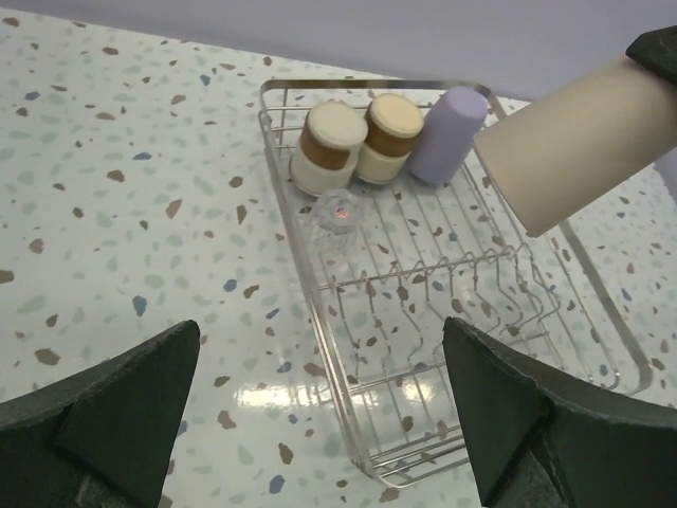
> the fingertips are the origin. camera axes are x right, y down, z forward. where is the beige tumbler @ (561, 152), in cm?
(13.7, -8.7, 9.7)
